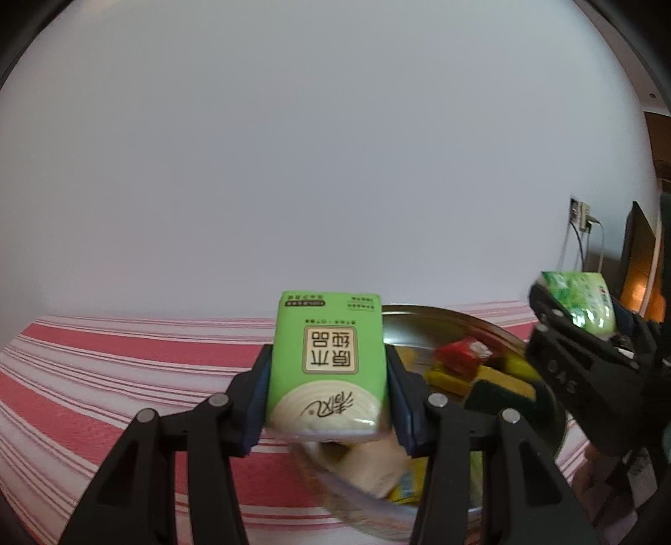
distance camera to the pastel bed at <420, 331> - Pastel bed not visible
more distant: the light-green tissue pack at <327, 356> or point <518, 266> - Point <518, 266>
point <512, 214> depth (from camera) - 46 centimeters
